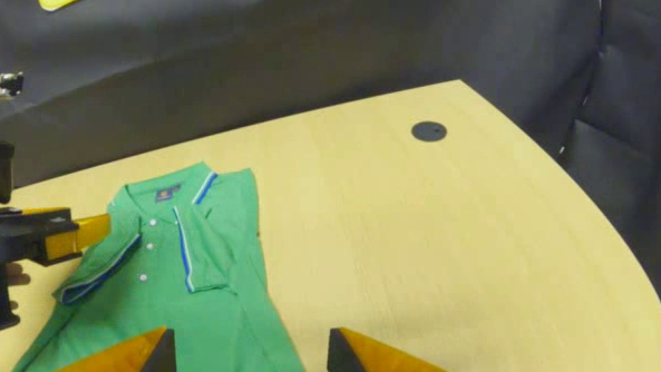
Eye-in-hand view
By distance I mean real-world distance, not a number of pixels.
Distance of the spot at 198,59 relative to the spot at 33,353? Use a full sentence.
Taking depth into account, the spot at 33,353 and the spot at 198,59 are 543 millimetres apart.
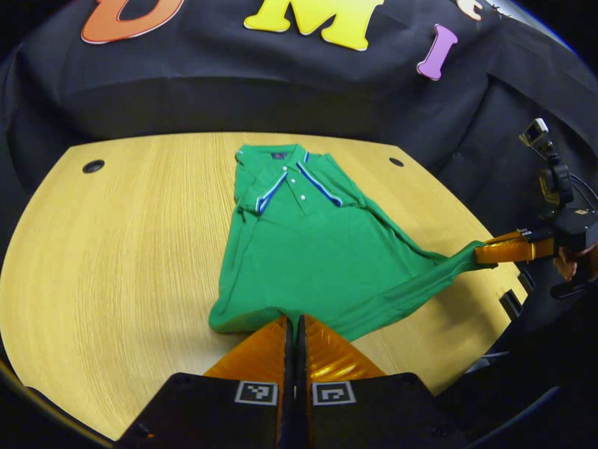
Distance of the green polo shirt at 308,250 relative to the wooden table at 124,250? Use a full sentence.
Taking depth into account, the wooden table at 124,250 and the green polo shirt at 308,250 are 250 millimetres apart.
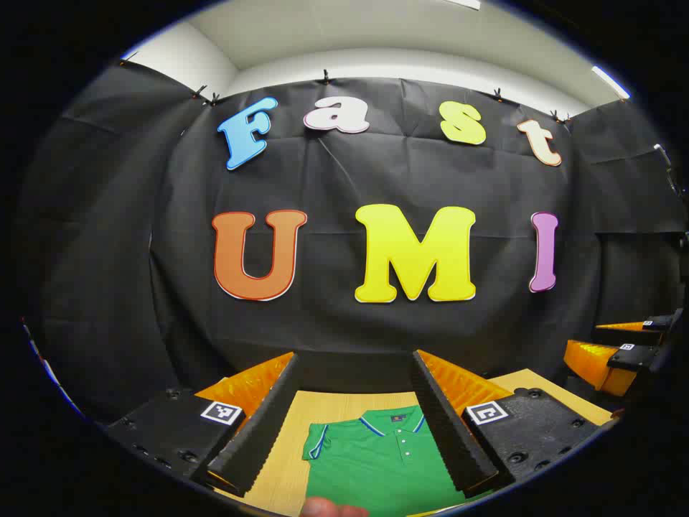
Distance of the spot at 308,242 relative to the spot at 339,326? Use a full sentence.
Taking depth into account, the spot at 339,326 and the spot at 308,242 are 259 millimetres apart.
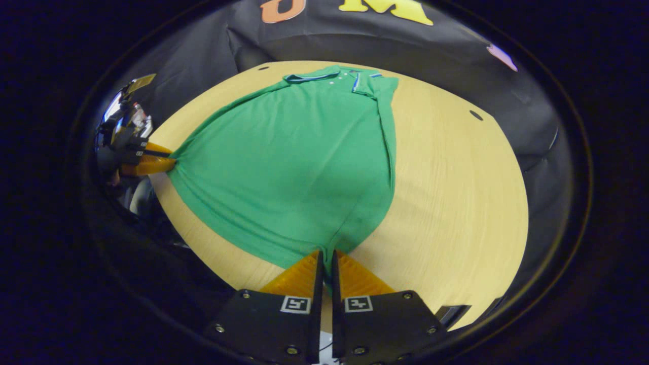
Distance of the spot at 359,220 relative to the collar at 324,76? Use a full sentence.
Taking depth into account, the collar at 324,76 and the spot at 359,220 are 409 millimetres apart.
